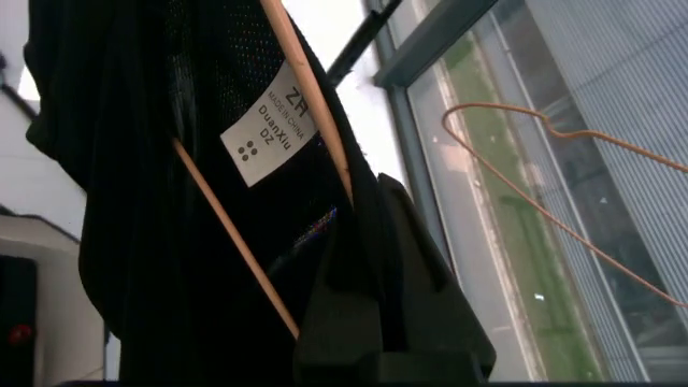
The z-distance from the camera to the spot at (518, 180) is 116.6 cm.
The z-distance from the camera to the spot at (556, 212) is 106.5 cm.
As far as I can tell, the spot at (572, 307) is 103.2 cm from the camera.
In this image, the depth of the spot at (561, 103) is roughly 105.8 cm.
